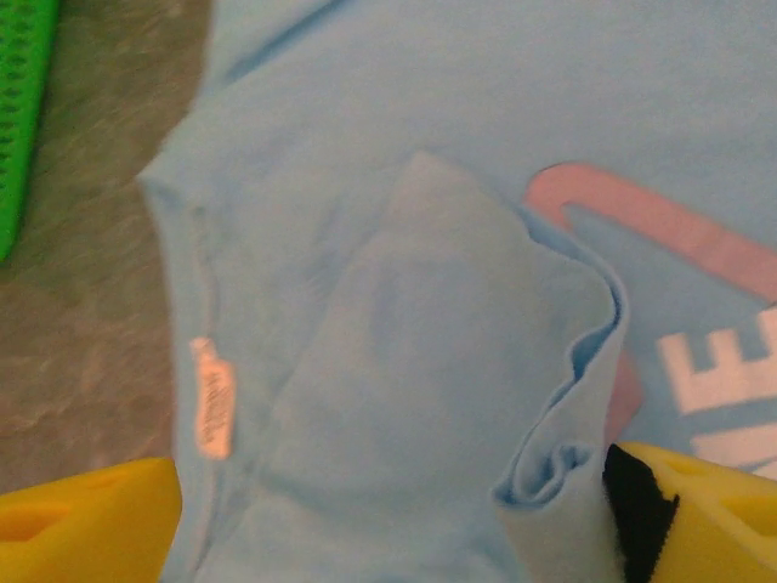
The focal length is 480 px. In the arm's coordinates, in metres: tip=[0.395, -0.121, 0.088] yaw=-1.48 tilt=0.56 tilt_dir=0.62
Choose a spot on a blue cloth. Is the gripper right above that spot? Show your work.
Blue cloth: pixel (419, 339)
Where the gripper would land: (456, 397)
Error right in the image ≈ -0.013 m
Error up in the image ≈ 0.020 m
Image right, in the arm's axes = (cos(yaw), sin(yaw)) = (cos(-1.48), sin(-1.48)) = (0.091, -0.996)
Image up, in the arm's axes = (-sin(yaw), cos(yaw)) = (0.996, 0.091)
Move = error right × image right + error up × image up = -0.013 × (0.091, -0.996) + 0.020 × (0.996, 0.091) = (0.019, 0.015) m
Target = tip + move = (0.395, -0.121) + (0.019, 0.015) = (0.414, -0.106) m
Distance to move = √(0.019² + 0.015²) = 0.024 m
Lined up (within 0.02 m)? 0.024 ≥ 0.02, so no
